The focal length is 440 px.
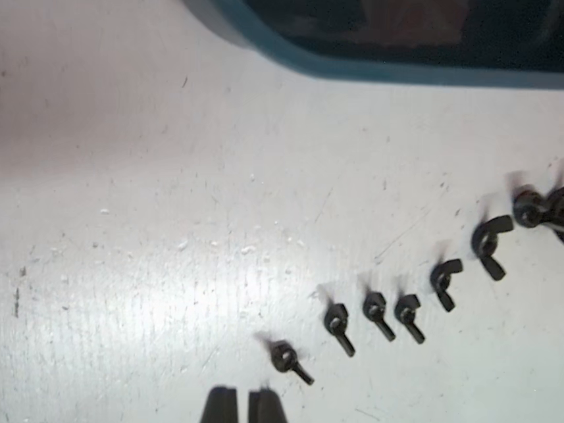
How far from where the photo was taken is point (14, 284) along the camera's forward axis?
0.15 m

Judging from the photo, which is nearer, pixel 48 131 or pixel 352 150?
pixel 48 131

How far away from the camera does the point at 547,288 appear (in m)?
0.30

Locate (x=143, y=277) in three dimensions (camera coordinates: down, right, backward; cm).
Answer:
(2.4, -5.6, -17.6)

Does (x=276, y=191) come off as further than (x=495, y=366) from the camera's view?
No

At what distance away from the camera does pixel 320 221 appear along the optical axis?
209 millimetres

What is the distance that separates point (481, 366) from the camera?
0.29 metres

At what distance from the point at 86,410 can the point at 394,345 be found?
156 millimetres

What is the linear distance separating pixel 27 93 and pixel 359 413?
0.22m

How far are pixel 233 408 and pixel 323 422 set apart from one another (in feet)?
0.55

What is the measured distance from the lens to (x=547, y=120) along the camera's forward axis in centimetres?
26.5

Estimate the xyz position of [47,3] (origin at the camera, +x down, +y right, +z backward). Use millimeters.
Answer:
(-65, -78, -135)

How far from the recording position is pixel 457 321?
27.1 cm

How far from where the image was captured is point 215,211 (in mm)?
183

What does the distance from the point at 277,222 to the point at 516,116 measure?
152 millimetres

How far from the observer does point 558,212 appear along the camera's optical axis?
281 millimetres

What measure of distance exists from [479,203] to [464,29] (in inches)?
3.53

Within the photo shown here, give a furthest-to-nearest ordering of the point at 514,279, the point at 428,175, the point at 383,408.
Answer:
the point at 514,279
the point at 383,408
the point at 428,175

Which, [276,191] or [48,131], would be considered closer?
[48,131]

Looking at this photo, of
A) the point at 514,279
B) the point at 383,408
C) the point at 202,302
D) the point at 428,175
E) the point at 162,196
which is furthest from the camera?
the point at 514,279

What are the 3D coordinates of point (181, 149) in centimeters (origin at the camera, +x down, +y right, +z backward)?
(-2.3, -4.0, -16.9)

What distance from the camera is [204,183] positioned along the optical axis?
17.7cm

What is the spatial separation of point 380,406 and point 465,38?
18.6 cm
